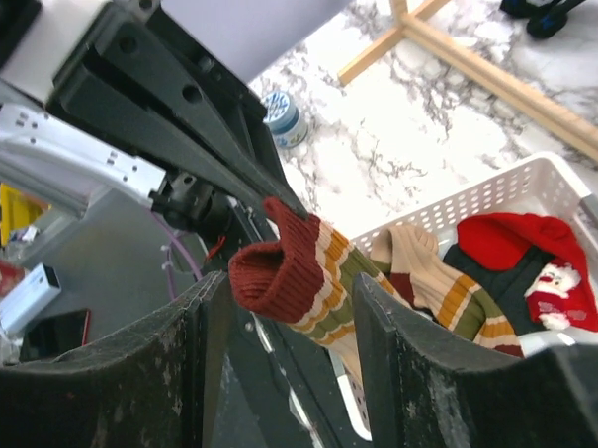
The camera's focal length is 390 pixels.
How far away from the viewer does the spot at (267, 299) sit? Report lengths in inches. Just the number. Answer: 6.1
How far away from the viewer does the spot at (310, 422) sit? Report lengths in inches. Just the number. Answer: 18.3
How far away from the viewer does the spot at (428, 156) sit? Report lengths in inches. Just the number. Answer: 21.5
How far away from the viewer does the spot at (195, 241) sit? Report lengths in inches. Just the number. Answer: 25.7
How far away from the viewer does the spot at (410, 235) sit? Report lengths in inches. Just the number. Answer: 17.1
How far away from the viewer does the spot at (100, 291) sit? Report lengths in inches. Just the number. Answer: 27.4
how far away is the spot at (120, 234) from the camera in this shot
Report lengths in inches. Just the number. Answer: 28.9
